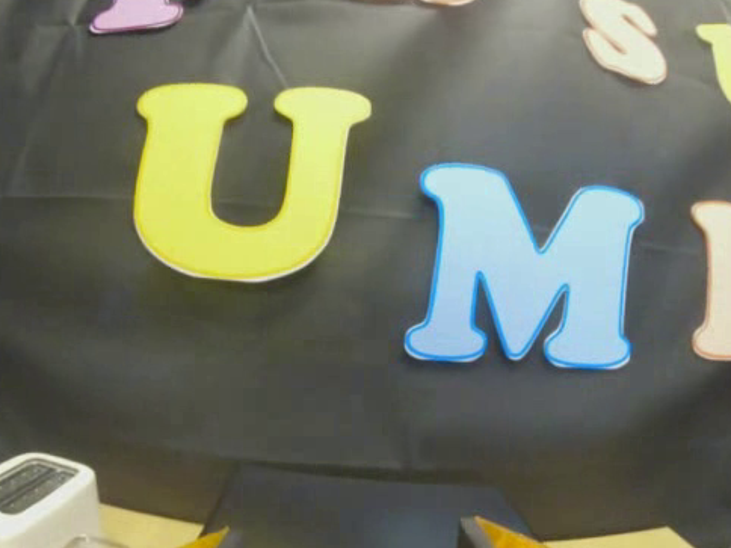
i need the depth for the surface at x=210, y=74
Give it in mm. The camera depth at the surface at x=210, y=74 is 689 millimeters.
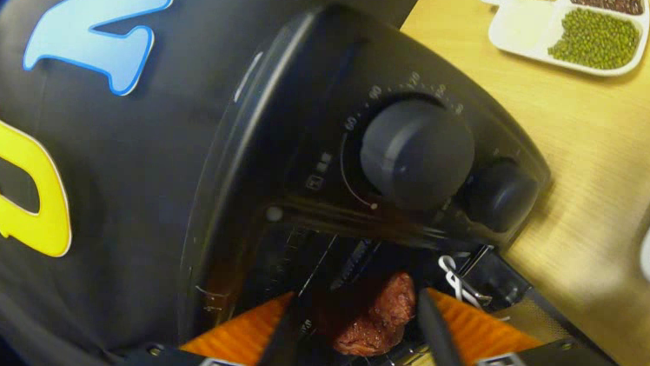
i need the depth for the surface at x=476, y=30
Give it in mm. The camera depth at the surface at x=476, y=30 is 215 millimeters.
